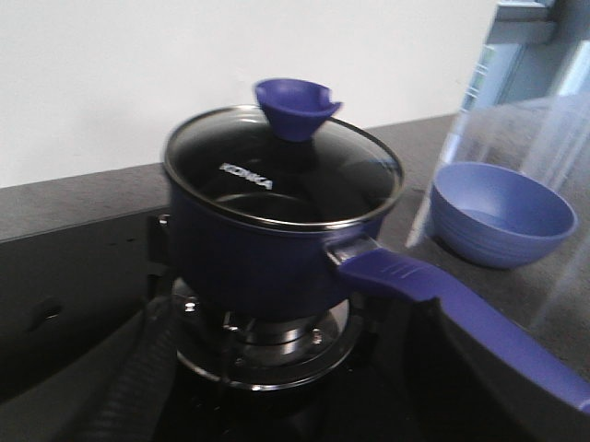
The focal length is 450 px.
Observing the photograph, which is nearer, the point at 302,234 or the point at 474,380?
the point at 474,380

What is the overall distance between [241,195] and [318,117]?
6.8cm

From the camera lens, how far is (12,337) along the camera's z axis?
33.4 cm

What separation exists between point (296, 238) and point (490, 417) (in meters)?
0.189

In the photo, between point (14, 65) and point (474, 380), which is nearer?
point (474, 380)

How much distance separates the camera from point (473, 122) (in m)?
0.851

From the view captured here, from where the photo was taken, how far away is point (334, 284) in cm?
29.5

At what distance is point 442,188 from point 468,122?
378 mm

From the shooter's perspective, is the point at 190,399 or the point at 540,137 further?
the point at 540,137

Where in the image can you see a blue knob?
(293, 105)

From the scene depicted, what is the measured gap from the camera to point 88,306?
368 millimetres

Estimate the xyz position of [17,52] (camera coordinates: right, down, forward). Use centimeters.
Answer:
(-25.6, -13.8, 42.3)

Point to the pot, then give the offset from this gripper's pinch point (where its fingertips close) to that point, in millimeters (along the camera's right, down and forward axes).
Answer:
(259,253), offset (-21, -3, 151)

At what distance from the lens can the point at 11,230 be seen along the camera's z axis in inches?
16.87

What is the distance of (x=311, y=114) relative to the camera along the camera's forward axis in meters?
0.276

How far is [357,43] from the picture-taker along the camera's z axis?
2.169 feet

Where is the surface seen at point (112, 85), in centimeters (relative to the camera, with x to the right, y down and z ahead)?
(-19.5, -12.5, 48.7)

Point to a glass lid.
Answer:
(281,176)

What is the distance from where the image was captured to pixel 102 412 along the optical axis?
0.230 ft

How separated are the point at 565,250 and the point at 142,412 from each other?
1.872ft
